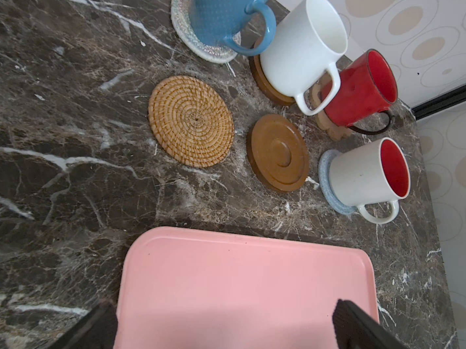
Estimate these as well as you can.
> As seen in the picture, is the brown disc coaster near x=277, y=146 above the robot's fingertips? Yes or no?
Yes.
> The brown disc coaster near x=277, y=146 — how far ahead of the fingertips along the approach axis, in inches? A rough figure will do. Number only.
10
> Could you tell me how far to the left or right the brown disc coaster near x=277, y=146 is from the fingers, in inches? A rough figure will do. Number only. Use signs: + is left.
-3
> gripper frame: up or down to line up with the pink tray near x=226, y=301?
down
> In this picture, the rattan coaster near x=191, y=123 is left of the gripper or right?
left
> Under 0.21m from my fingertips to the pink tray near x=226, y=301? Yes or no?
Yes.
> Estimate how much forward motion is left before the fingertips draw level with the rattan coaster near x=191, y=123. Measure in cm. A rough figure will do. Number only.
20
